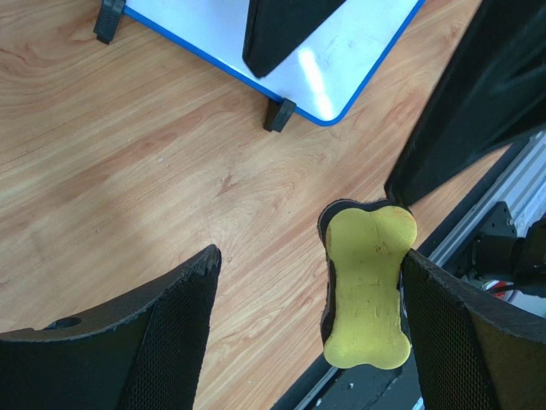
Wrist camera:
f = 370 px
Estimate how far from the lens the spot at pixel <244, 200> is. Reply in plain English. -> Roughly 352 mm.
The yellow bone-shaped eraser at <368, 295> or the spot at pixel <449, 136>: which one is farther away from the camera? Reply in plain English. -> That's the yellow bone-shaped eraser at <368, 295>.
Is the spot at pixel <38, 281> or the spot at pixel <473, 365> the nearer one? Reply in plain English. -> The closer one is the spot at pixel <473, 365>.
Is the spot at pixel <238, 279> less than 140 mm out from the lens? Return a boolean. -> False
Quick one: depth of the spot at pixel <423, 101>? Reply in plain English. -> Maybe 469 mm.
